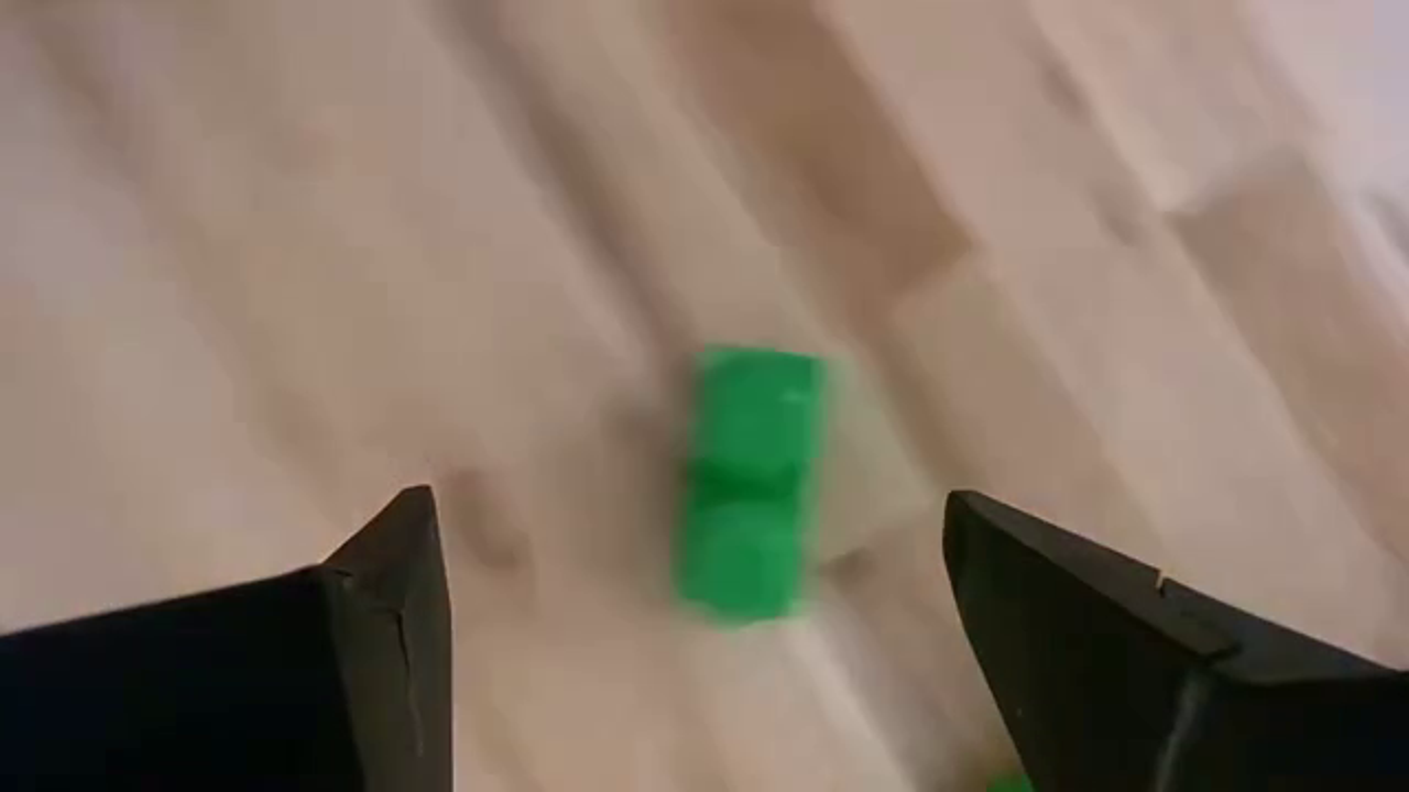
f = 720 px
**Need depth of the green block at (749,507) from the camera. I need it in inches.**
Maybe 6.3 in.

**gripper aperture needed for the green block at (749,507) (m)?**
I'd estimate 0.029 m.

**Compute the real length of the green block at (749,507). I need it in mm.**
63 mm.

